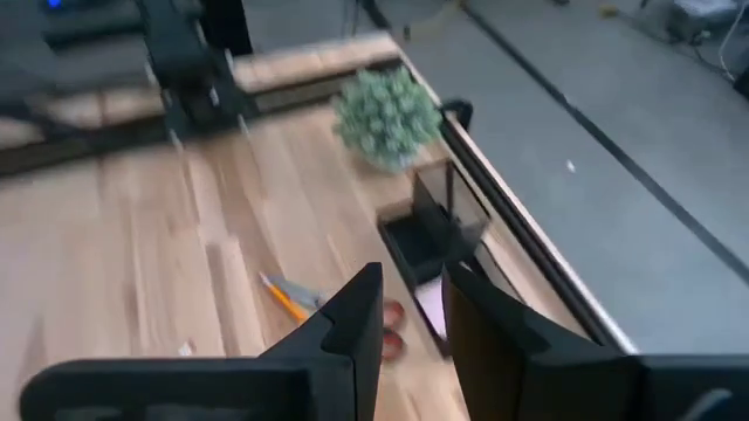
Ignore everything else; how wide is the green spiky plant at (389, 115)?
Something like 5.0in.
